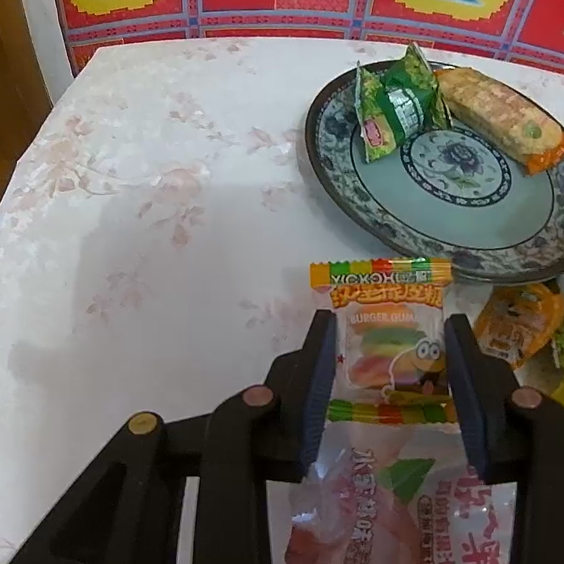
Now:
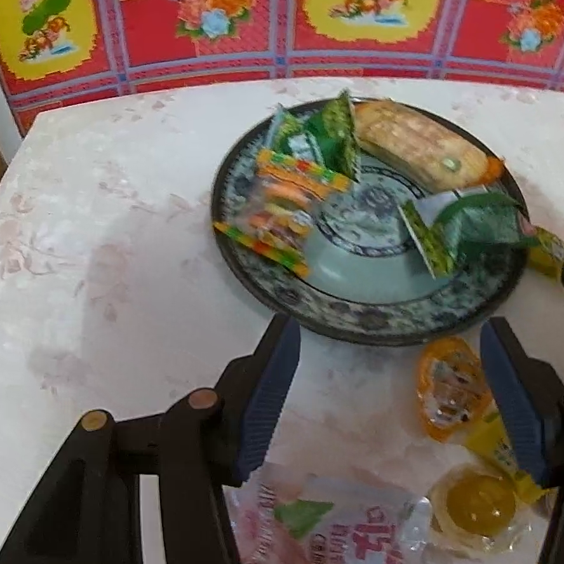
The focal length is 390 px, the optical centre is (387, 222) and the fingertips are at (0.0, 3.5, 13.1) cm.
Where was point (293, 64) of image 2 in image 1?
[369, 28]
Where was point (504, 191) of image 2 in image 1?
out of view
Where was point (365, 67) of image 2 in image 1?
[437, 40]
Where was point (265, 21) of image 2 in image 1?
out of view
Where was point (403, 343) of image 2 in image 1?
[495, 285]
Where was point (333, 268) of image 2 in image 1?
[424, 210]
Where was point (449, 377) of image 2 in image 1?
[536, 320]
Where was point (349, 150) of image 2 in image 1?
[439, 105]
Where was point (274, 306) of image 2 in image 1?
[372, 237]
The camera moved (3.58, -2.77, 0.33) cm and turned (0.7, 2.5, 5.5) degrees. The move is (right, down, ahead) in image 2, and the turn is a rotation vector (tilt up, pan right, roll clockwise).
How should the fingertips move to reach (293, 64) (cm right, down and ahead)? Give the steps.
In image 1: (369, 28)
Lens distortion: too large to triangulate
Depth ≈ 31.5 cm
Right of the camera ≈ -8.2 cm
Down from the camera ≈ -13.8 cm
From the fingertips = (right, down, depth) − fingertips = (-8.2, -13.8, 31.5) − (0.0, 3.5, 13.1) = (-8.2, -17.3, 18.4) cm
Would closing now pinch that exact spot? no
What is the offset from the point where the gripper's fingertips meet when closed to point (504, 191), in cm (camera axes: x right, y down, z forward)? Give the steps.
In image 1: out of view, so can't triangulate
Depth ≈ 23.1 cm
Right of the camera ≈ 7.2 cm
Down from the camera ≈ -1.9 cm
From the fingertips = (right, down, depth) − fingertips = (7.2, -1.9, 23.1) − (0.0, 3.5, 13.1) = (7.2, -5.4, 10.0) cm
Would closing now pinch that exact spot? no
